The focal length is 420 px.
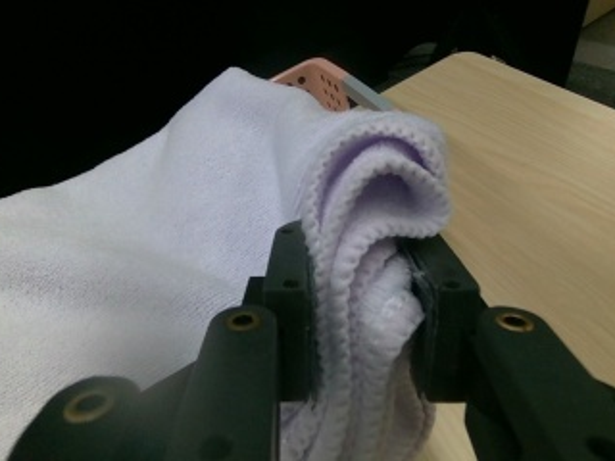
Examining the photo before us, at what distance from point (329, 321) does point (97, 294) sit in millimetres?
93

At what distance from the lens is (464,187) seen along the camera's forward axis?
361 mm

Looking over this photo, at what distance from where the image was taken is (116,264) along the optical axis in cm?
14.9

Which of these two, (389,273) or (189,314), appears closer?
(389,273)

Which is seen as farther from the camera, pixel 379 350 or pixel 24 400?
pixel 24 400

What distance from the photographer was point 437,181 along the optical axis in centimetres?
8.8

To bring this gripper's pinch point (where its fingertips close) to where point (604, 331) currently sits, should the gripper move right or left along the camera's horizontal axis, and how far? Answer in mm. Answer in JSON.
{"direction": "right", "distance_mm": 170}

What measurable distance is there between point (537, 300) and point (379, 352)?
240mm

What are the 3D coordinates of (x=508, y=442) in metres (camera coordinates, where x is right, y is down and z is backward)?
(0.030, 0.031, -0.060)

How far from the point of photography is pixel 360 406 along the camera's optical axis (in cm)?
8.7

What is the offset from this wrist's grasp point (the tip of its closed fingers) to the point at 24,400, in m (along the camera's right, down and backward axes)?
(-0.091, 0.041, -0.006)

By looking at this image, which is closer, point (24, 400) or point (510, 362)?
point (510, 362)

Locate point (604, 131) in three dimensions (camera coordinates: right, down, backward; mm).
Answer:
(256, -86, -352)

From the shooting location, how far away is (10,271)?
0.149 m

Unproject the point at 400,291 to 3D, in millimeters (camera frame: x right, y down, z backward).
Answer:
(19, 12, -86)

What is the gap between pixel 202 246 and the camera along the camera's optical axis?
163 millimetres

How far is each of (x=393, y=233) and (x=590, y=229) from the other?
280 mm

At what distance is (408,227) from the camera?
89mm

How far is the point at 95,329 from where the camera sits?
0.437 feet

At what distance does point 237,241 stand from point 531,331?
11.2 cm

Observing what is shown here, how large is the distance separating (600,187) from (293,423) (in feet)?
1.093

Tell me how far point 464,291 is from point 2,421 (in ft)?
0.411

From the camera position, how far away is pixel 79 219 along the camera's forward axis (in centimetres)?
17.3

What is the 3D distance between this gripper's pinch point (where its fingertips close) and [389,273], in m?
0.024

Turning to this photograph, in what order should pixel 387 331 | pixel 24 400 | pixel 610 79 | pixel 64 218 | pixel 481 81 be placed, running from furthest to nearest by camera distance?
pixel 610 79
pixel 481 81
pixel 64 218
pixel 24 400
pixel 387 331

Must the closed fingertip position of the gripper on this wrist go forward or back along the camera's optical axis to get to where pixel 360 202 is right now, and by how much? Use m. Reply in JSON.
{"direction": "back", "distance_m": 0.021}

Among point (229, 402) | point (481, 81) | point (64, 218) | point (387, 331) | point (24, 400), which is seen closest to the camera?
point (229, 402)
